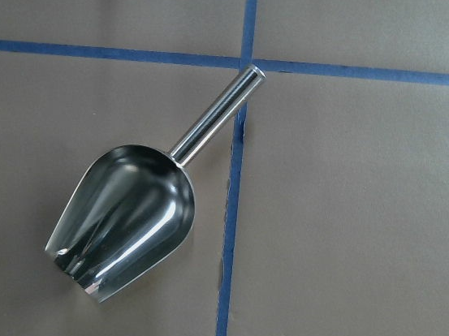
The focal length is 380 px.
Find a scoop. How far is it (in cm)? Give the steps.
Location: (131, 217)
Endpoints: (66, 273), (264, 75)
Size in the image = sqrt((264 - 66)^2 + (273 - 75)^2) = 280 px
Physical size: about 23.7 cm
Distance from the camera = focal length * physical size / size in the image = 380 * 23.7 / 280 = 32.2 cm
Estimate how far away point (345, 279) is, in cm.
33.8
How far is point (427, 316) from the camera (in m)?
0.336
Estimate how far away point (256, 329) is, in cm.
34.1
